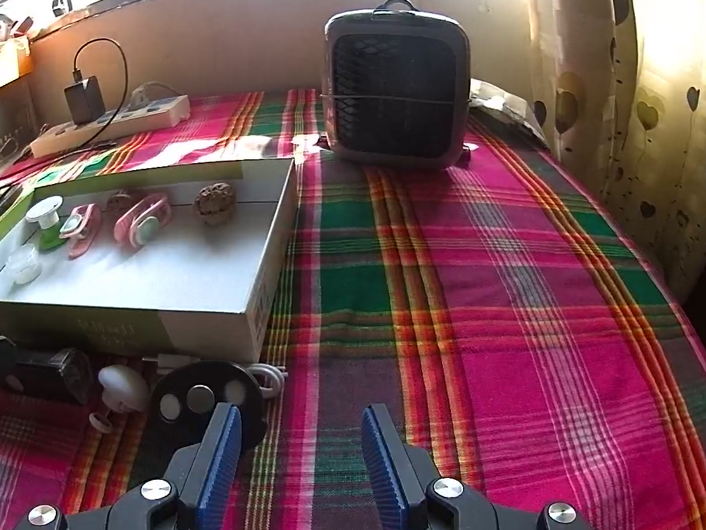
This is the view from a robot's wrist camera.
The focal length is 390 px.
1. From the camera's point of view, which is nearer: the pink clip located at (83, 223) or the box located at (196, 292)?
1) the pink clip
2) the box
2) the box
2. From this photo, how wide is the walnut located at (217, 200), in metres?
0.027 metres
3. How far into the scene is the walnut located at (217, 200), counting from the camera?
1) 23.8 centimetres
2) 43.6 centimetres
1) 23.8 centimetres
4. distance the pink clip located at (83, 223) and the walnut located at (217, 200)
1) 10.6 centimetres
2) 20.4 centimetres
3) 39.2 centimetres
1) 10.6 centimetres
